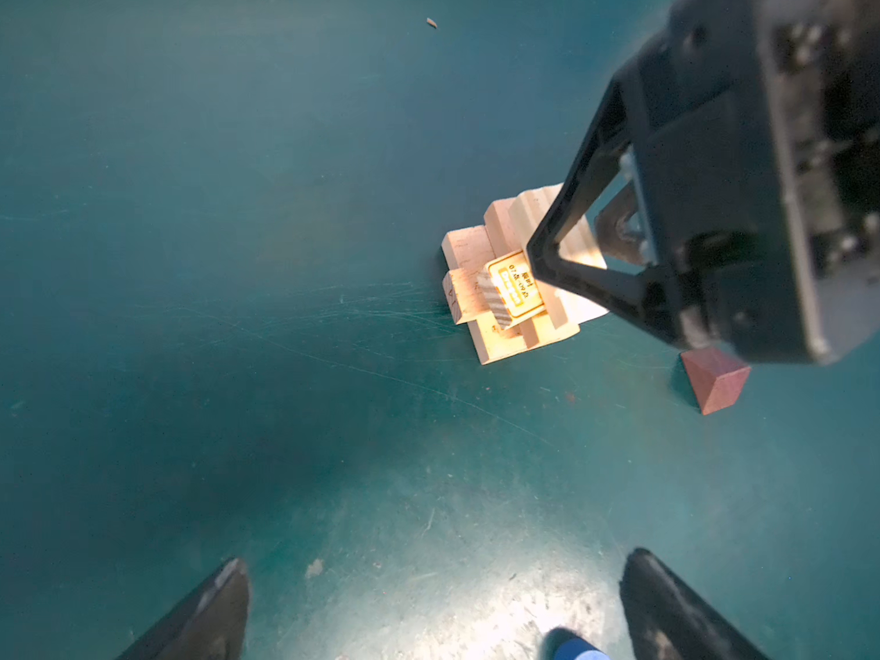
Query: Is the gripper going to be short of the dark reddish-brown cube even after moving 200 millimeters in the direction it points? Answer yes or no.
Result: no
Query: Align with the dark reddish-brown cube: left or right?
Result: right
